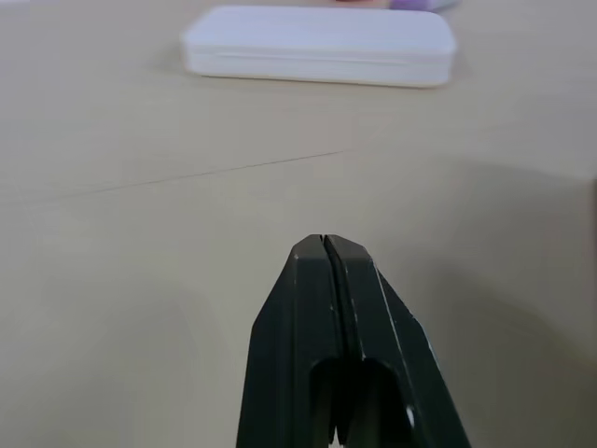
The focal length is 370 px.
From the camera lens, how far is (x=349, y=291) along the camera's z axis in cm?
6.5

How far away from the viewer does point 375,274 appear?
0.228ft

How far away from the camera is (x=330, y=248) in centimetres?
7.9

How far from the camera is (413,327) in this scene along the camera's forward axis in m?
0.062

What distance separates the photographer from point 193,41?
287 millimetres

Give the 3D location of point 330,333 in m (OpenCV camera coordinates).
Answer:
(0.005, 0.018, 0.060)

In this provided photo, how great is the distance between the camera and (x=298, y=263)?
72 mm

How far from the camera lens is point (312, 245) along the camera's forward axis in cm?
8.1

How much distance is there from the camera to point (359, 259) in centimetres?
7.3

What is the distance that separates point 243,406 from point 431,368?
0.029 m

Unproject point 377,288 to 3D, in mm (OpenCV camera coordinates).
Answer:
(14, 11, 67)

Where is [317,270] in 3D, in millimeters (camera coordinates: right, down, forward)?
(4, 9, 70)

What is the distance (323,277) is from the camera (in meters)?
0.068
